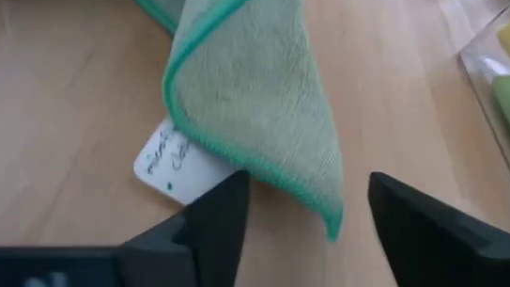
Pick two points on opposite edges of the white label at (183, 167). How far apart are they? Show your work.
Real size ≈ 2.0 cm
Edges: (164, 194), (199, 146)
Size in pixels = √((199 - 164)² + (194 - 146)²) = 59 px
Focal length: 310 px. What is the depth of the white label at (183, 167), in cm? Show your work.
Distance = focal length × real size / size in pixels = 310 × 2.0 / 59 = 10.5 cm
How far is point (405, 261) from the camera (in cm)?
7.9
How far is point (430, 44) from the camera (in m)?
0.274
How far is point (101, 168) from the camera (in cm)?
10.1
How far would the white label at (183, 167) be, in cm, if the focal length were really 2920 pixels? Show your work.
Distance = focal length × real size / size in pixels = 2920 × 2.0 / 59 = 99.0 cm
